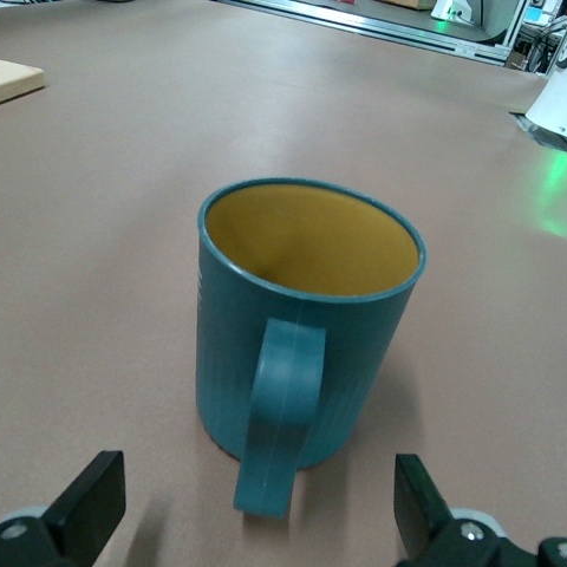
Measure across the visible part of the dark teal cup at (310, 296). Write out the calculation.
Physical size ≈ 11.7 cm
Edges: (308, 466), (312, 181)
Size in pixels = √((312 - 308)² + (466 - 181)²) = 285 px
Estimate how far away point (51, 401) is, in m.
0.193
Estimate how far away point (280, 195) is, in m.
0.191
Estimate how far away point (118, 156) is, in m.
0.396
